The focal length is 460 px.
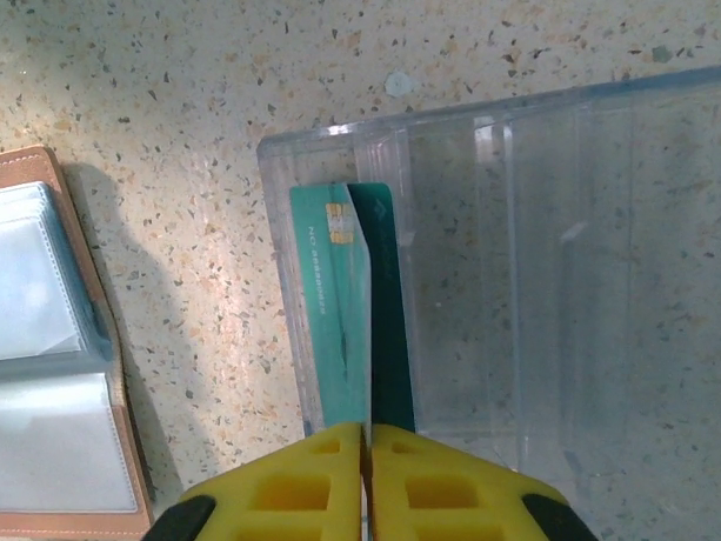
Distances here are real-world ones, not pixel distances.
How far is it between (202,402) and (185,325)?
1.29 inches

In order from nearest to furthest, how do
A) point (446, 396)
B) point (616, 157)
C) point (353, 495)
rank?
point (353, 495) → point (616, 157) → point (446, 396)

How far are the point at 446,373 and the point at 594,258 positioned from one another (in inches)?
2.36

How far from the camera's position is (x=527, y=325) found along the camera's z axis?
0.487ft

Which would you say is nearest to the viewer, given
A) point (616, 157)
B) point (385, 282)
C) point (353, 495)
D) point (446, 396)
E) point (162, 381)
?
point (353, 495)

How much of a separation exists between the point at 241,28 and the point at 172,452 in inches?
6.45

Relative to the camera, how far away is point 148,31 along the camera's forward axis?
14.8 centimetres

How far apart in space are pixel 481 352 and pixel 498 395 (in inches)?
0.67

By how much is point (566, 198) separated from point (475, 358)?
5.8cm

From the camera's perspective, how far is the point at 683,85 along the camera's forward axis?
0.124 m

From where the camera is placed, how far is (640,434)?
0.150 m

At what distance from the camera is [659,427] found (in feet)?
0.487

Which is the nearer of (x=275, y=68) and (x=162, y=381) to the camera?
(x=275, y=68)

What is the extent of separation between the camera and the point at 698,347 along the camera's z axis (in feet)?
0.459

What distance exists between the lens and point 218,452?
0.185 metres

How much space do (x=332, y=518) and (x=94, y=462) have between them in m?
0.171

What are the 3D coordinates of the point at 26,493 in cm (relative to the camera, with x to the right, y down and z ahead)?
(-14.3, 9.5, 19.3)

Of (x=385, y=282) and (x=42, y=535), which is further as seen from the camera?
(x=42, y=535)

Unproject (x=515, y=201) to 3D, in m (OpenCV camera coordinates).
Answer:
(0.047, -0.021, 0.140)

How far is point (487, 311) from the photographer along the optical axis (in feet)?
0.491

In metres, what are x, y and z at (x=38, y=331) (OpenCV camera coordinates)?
(-0.119, 0.022, 0.168)

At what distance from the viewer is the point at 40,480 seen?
190 millimetres

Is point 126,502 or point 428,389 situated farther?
point 126,502
